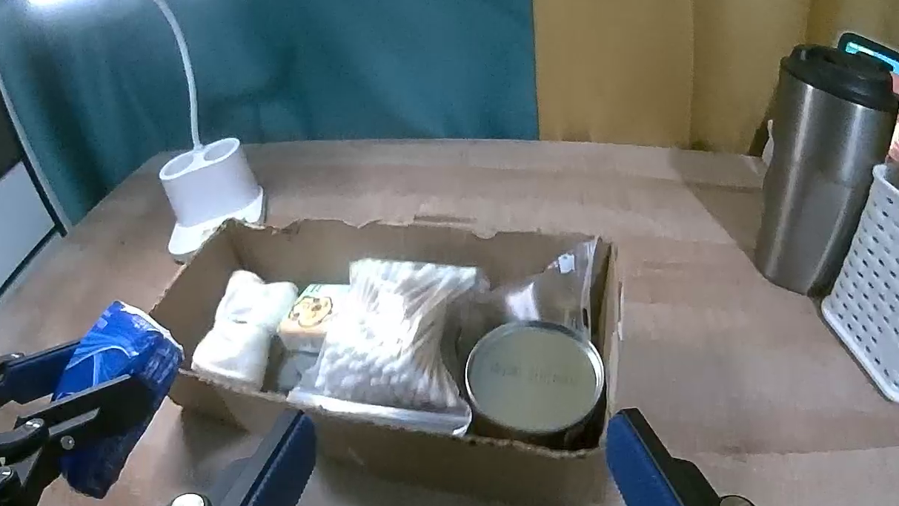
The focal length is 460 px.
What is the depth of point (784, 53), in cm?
34.6
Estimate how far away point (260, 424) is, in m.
0.21
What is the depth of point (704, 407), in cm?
22.0
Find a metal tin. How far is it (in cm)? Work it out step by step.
Location: (533, 378)
Endpoints: (465, 368), (602, 393)
Span in the image = sqrt((602 - 465)^2 + (393 - 368)^2) = 139 px
Physical span ≈ 5.4 cm
Depth = focal length * physical span / span in the image = 460 * 5.4 / 139 = 17.9 cm
